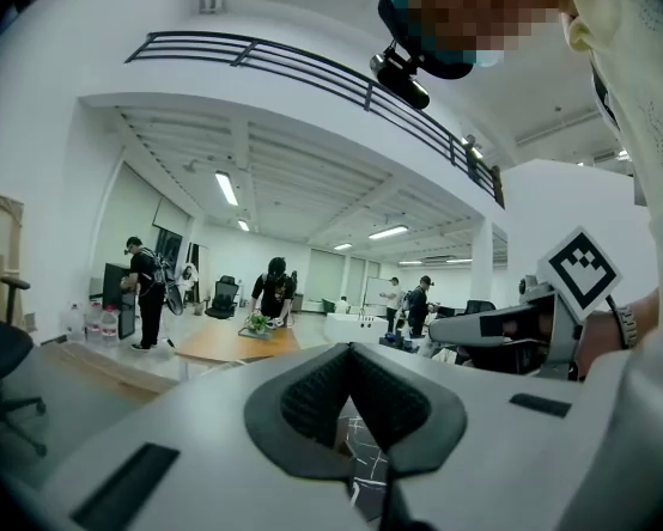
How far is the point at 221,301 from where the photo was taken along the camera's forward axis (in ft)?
12.432

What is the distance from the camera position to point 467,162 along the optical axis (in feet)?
8.299

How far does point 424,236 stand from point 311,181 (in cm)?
305.1

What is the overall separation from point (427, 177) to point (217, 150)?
2937 millimetres

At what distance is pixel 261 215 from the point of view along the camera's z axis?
513.8cm

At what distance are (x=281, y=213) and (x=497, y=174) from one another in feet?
17.878

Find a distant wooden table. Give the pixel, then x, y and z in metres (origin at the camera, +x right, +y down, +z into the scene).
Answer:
(225, 340), at (-0.996, 0.702, 1.538)

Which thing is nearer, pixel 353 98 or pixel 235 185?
pixel 353 98

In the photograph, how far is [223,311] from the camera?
3622mm

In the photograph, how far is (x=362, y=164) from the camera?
2198 millimetres

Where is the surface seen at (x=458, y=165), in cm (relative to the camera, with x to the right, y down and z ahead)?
(212.5, -168.8, 237.4)

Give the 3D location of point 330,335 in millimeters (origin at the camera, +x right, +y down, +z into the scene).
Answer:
(-32, 1788, 4489)

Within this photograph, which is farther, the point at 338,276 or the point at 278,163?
the point at 338,276

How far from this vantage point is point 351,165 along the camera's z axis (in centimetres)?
227.1

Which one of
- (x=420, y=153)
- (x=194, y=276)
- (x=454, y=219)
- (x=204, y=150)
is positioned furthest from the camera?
(x=194, y=276)

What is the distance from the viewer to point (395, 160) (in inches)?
64.76

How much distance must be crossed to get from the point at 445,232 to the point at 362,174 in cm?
251.4

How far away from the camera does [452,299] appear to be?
5455mm
